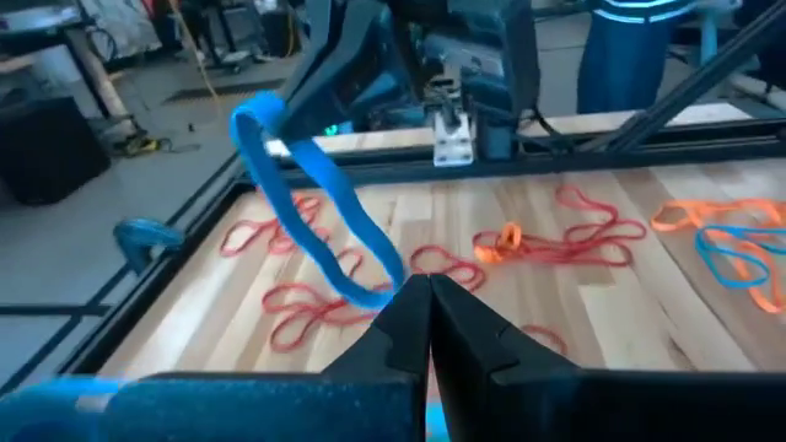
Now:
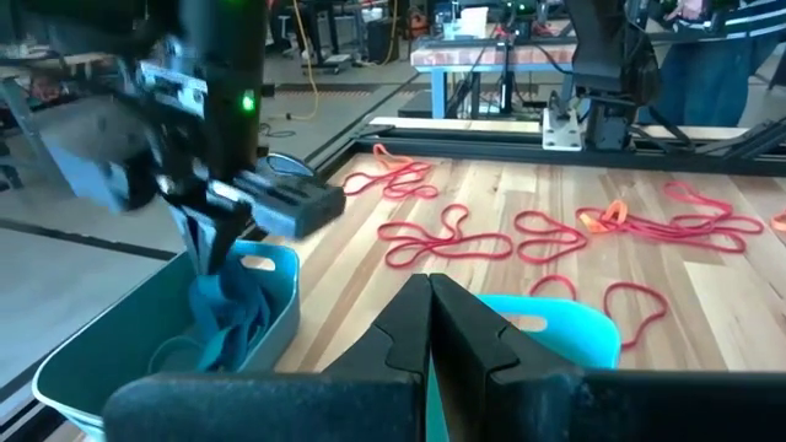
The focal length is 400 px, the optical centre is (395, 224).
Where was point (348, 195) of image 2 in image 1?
[230, 256]
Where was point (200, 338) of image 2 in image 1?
out of view
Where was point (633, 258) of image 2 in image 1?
[530, 290]
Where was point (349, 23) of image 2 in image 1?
[242, 17]
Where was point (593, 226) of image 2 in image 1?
[490, 256]
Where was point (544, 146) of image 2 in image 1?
[436, 163]
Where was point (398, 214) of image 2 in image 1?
[286, 273]
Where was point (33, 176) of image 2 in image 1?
out of view
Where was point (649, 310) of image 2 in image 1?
hidden
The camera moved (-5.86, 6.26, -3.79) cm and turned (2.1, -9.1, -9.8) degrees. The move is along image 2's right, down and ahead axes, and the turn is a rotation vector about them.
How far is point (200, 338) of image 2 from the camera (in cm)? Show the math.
In image 1: out of view, so can't triangulate
Depth ≈ 30.0 cm
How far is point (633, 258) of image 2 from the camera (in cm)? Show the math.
In image 1: (530, 290)
Lens distortion: small
With the camera's turn undone = (530, 290) rotated by (-2.1, 9.1, 9.8) degrees = (591, 340)
Disparity in y = 340 - 258 = 82 px
Pixels from centre = 340 - 224 = 116 px
Depth = (focal length * move down - pixels from centre * move ahead) / disparity = (400 * 6.26 - 116 * (-3.79)) / 82 = (2504 - (-439.64)) / 82 = 2943.64 / 82 = 35.9 cm
